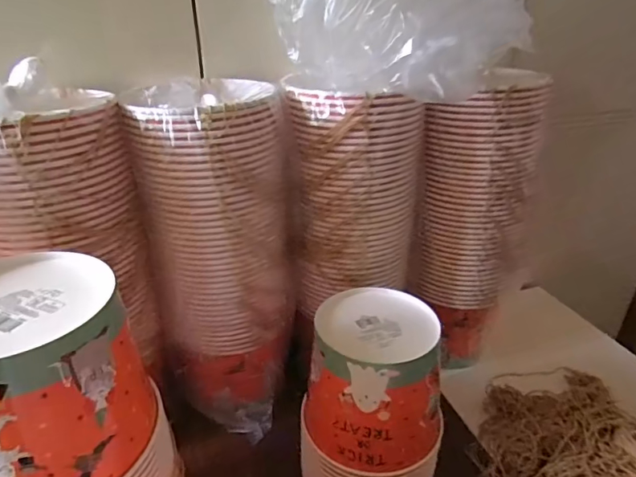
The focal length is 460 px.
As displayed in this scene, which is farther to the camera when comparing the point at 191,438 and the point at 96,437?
the point at 191,438

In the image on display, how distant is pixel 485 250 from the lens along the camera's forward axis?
2.013 feet

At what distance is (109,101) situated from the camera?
44.2 centimetres

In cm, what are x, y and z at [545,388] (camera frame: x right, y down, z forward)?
(35.2, 23.2, 71.6)

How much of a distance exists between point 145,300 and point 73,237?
0.121 meters

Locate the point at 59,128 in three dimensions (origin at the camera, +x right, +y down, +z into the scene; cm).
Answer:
(-23.0, -9.8, 40.3)

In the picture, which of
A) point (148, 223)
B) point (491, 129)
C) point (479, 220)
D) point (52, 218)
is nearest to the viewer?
point (52, 218)

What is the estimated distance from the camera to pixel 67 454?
0.306 metres

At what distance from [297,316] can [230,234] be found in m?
0.178

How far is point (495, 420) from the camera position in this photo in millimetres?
636

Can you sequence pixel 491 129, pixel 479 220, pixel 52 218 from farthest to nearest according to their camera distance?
pixel 479 220 → pixel 491 129 → pixel 52 218

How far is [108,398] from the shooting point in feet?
1.056

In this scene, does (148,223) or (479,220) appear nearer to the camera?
(148,223)

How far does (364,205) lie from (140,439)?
12.84 inches

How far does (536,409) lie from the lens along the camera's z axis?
2.029 feet

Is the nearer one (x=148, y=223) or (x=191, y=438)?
(x=148, y=223)

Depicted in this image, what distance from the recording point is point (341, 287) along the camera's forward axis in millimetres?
584

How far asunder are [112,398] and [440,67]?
0.426 meters

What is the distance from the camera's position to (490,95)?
521mm

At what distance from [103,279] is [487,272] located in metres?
0.490

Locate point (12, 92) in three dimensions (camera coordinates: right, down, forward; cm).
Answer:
(-29.0, -13.8, 42.8)

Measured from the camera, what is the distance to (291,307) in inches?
23.89

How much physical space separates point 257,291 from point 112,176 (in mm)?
205
